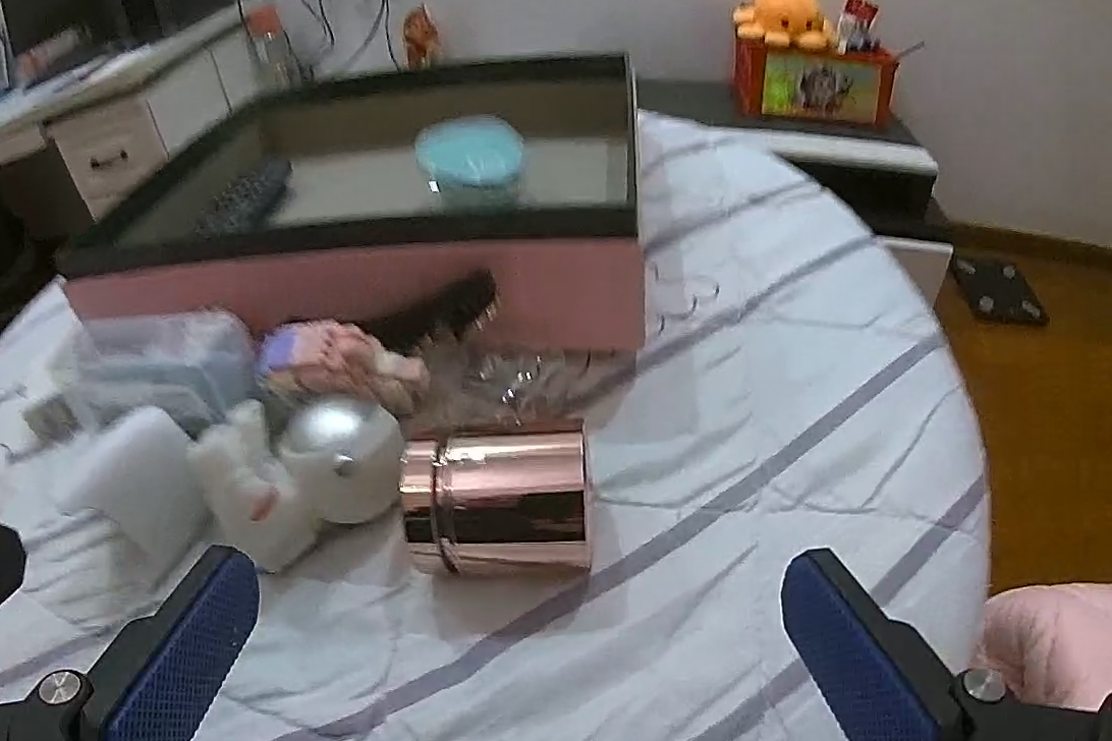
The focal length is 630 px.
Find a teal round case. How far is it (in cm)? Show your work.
Pixel: (469, 160)
Endpoints: (418, 166), (524, 158)
Apparent size = sqrt((524 - 418)^2 + (166 - 158)^2) = 106 px
True size: about 5.4 cm
Depth = focal length * true size / apparent size = 630 * 5.4 / 106 = 32.1 cm
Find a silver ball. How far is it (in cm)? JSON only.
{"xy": [339, 445], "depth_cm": 19.0}
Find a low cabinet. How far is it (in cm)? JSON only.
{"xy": [844, 152], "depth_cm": 101.9}
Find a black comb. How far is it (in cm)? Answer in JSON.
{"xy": [442, 303], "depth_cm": 22.7}
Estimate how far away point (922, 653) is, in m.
0.070
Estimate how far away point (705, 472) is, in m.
0.206
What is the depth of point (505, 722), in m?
0.154
